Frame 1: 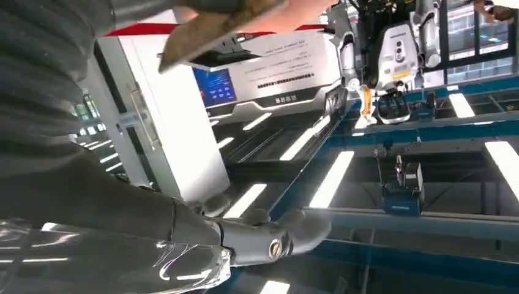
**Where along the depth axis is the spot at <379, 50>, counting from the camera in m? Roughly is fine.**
Looking through the camera, the spot at <379, 50> is about 1.6 m away.

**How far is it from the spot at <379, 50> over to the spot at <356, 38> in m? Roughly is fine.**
The direct distance between the spot at <379, 50> and the spot at <356, 38> works out to 0.2 m.

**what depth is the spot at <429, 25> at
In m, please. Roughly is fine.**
The camera sees the spot at <429, 25> at a depth of 1.7 m.

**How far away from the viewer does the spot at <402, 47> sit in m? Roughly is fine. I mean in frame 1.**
From where the picture was taken, the spot at <402, 47> is about 1.6 m away.

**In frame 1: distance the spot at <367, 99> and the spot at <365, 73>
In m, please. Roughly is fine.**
The spot at <365, 73> lies at a distance from the spot at <367, 99> of about 0.2 m.

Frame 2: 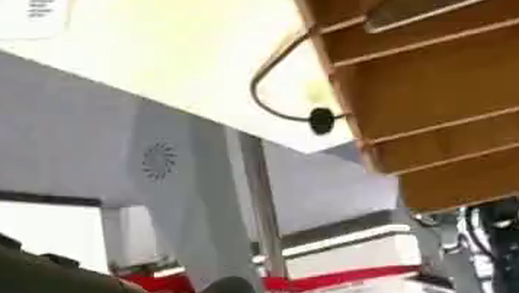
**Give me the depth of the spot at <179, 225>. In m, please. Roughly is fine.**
The spot at <179, 225> lies at roughly 1.6 m from the camera.

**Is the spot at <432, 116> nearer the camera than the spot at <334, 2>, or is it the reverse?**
Between the spot at <432, 116> and the spot at <334, 2>, the one closer to the camera is the spot at <334, 2>.

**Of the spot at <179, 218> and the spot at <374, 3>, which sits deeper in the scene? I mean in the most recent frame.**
When the spot at <179, 218> and the spot at <374, 3> are compared by camera distance, the farther is the spot at <179, 218>.

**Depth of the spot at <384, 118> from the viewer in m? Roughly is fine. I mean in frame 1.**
The estimated depth of the spot at <384, 118> from the camera is 1.9 m.

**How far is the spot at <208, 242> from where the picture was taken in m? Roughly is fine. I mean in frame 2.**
Relative to the camera, the spot at <208, 242> sits at a depth of 1.5 m.

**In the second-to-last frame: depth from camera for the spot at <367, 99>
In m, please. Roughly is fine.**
The z-distance from the camera to the spot at <367, 99> is 1.8 m.

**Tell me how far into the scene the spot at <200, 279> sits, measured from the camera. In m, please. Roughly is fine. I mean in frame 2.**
Seen from the camera, the spot at <200, 279> lies at a depth of 1.6 m.

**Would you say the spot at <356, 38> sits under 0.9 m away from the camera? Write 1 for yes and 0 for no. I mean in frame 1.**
0

